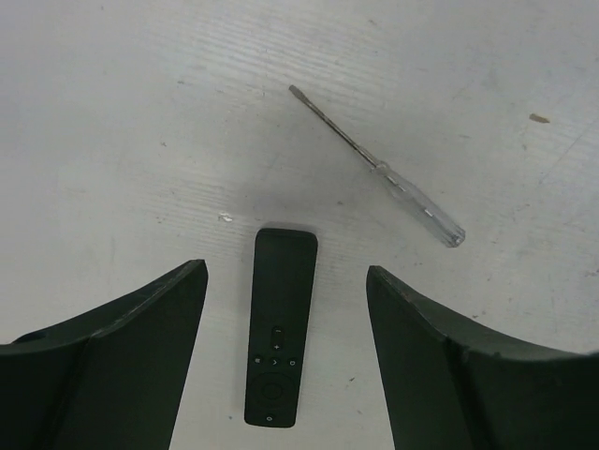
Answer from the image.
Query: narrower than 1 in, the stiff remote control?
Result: No.
